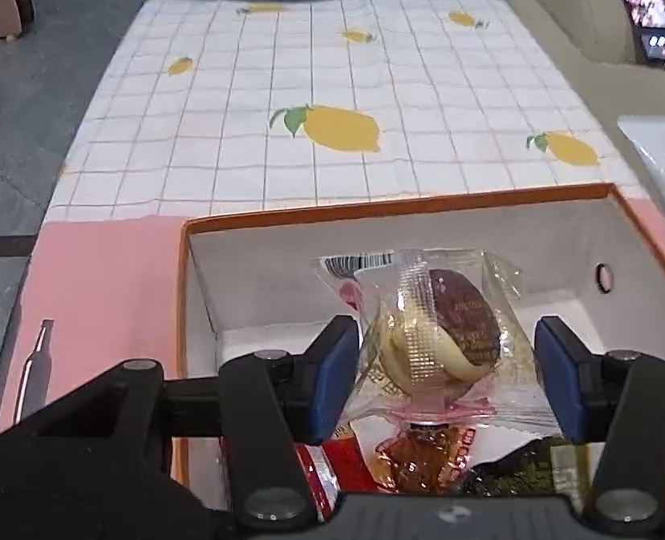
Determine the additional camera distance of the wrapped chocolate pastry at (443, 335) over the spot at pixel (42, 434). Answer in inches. About 2.4 inches.
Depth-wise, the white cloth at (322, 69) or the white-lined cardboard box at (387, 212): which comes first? The white-lined cardboard box.
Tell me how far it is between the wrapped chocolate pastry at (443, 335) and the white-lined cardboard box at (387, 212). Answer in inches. About 9.4 inches.
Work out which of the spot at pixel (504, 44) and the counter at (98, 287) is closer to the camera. The counter at (98, 287).
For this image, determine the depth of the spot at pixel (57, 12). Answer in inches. About 69.9 inches.
